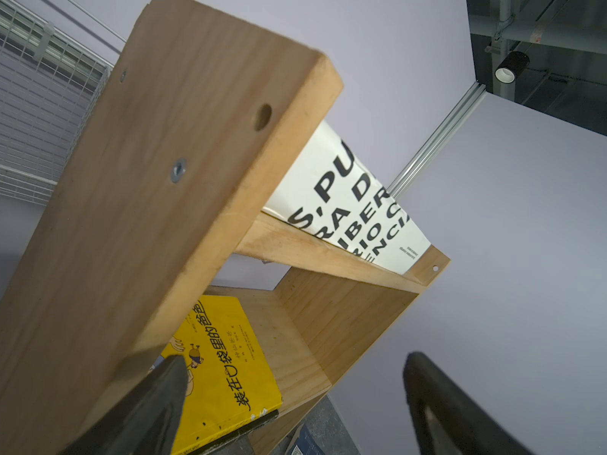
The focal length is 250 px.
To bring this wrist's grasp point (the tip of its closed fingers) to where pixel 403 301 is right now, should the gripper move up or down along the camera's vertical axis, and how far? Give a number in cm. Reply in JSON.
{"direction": "down", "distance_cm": 5.6}

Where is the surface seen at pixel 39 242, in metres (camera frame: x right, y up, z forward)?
(-0.218, -0.012, 0.200)

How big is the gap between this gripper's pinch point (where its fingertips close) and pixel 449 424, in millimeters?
50

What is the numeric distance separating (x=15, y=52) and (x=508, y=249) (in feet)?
3.161

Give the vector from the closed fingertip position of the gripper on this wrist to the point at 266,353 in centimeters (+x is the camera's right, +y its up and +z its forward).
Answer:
(-5.0, -12.7, 28.9)

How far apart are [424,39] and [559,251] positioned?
558 mm

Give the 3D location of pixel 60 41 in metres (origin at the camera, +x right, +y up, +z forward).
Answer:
(-0.261, 0.186, 0.257)

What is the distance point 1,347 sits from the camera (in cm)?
19.7

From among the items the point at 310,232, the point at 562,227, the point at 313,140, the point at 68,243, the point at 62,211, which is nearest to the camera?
the point at 313,140

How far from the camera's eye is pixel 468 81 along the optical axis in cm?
76.6

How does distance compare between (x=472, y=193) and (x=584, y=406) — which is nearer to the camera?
(x=584, y=406)

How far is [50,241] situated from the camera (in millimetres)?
182

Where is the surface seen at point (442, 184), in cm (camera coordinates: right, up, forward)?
(41.8, 12.4, 79.8)

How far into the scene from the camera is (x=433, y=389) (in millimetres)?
79

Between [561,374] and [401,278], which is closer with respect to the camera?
[401,278]

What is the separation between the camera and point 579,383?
57.5 centimetres

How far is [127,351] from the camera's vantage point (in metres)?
0.091

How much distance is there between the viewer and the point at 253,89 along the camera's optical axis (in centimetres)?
8.2

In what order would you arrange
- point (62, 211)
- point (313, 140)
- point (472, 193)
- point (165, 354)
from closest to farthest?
point (313, 140) < point (62, 211) < point (165, 354) < point (472, 193)

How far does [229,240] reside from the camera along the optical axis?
0.087 metres

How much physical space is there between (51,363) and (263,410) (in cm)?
20.2

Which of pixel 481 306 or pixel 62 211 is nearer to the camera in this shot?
pixel 62 211

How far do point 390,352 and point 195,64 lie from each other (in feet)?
2.722

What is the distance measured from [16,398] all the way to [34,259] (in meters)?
0.098

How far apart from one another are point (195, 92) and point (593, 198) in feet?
2.901

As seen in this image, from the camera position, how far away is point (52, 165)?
0.334 metres

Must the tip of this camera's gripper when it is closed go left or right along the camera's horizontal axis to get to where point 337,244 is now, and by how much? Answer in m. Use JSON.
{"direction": "right", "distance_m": 0.025}
